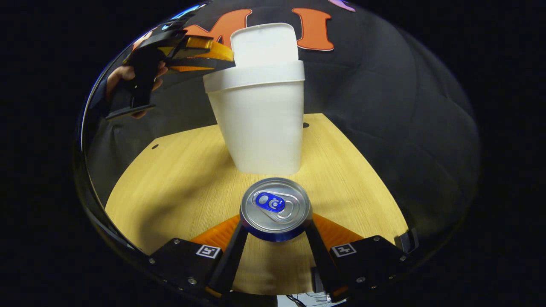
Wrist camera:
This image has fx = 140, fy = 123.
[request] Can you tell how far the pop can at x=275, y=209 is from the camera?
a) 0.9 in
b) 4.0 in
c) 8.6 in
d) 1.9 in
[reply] b) 4.0 in
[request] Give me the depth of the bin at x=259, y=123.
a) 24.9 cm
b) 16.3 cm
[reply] a) 24.9 cm
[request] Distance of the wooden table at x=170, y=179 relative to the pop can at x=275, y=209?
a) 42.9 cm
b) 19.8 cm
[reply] a) 42.9 cm
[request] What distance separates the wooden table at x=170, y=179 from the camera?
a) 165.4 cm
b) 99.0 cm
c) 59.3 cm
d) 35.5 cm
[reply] d) 35.5 cm
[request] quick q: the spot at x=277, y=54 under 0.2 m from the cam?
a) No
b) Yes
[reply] a) No
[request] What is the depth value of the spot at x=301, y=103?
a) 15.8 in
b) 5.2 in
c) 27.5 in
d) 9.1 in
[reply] d) 9.1 in
